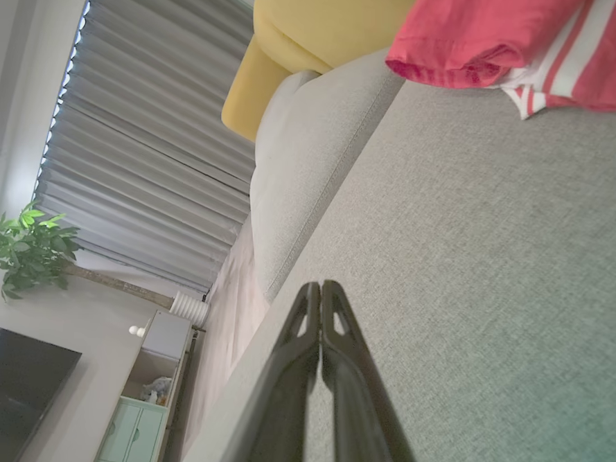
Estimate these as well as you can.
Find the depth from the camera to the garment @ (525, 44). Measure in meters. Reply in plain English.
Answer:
0.15 m, roughly.
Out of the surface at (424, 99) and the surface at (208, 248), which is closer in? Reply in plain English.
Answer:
Should be the surface at (424, 99).
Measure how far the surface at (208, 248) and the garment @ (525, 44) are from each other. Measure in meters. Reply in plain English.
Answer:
Roughly 4.12 m in a straight line.
